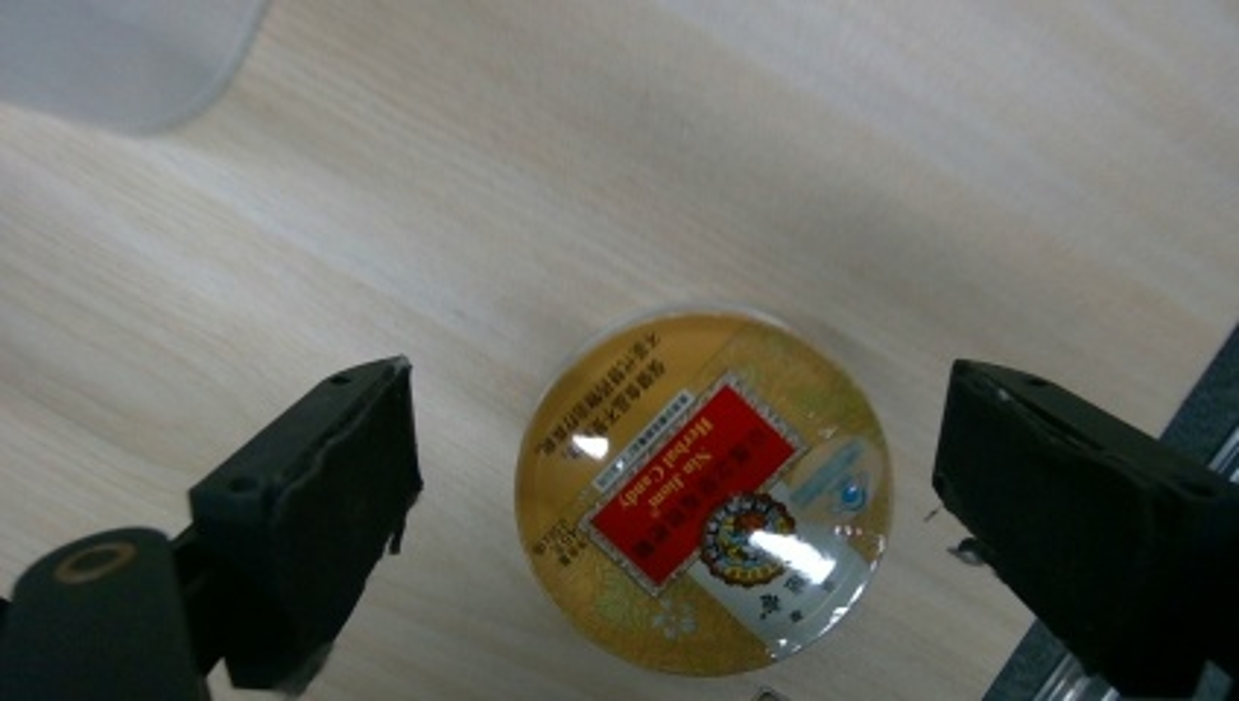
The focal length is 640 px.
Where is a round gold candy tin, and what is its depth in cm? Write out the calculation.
Pixel: (702, 471)
Endpoints: (518, 492), (889, 492)
Apparent size = 889 - 518 = 371 px
True size ~ 6.8 cm
Distance from the camera = focal length * true size / apparent size = 640 * 6.8 / 371 = 11.7 cm
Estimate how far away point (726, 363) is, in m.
0.114
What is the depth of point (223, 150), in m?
0.137
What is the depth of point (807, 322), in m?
0.136
